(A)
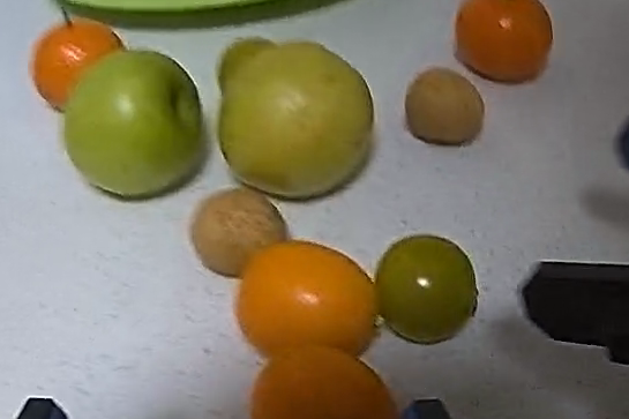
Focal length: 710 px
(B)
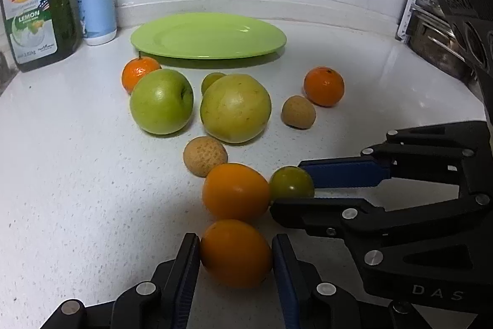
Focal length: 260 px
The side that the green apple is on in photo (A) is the left.
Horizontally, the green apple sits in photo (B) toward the left.
